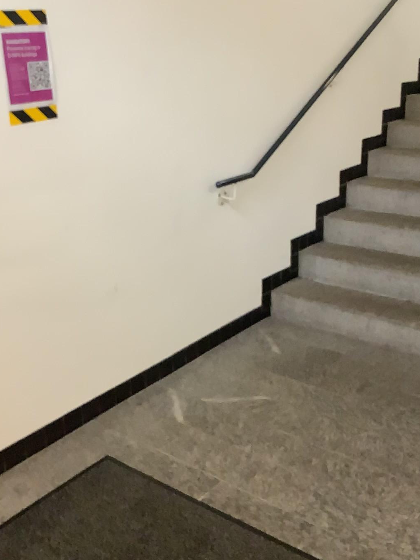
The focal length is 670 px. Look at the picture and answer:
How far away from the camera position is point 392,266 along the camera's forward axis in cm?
380

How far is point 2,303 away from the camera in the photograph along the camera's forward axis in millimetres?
2389

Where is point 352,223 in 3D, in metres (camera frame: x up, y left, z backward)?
(0.35, -0.88, -4.14)

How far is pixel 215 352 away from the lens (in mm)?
3446

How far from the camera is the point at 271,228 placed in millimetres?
3794

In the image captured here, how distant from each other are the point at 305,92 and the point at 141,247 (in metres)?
1.53

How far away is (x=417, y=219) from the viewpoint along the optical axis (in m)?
3.97

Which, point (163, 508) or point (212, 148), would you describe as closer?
point (163, 508)

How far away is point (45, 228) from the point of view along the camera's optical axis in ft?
8.16

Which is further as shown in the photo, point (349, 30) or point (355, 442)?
point (349, 30)

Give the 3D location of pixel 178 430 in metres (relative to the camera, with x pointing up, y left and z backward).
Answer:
(-0.62, 0.13, -2.77)

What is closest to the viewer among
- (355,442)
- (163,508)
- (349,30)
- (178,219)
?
(163,508)

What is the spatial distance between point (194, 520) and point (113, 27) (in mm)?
1837

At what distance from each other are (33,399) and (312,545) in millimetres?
1176

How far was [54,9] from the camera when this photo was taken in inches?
90.9

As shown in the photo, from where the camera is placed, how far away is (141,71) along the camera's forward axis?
8.96 feet

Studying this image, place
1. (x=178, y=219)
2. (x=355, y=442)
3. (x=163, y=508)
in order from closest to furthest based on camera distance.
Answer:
(x=163, y=508) → (x=355, y=442) → (x=178, y=219)

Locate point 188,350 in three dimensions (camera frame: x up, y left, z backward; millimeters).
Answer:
(-352, 111, -3364)

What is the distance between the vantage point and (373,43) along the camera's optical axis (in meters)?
4.22

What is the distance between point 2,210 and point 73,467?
3.26ft

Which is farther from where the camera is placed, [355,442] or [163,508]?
[355,442]

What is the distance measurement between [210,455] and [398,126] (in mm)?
3211

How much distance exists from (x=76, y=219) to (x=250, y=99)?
1.27m
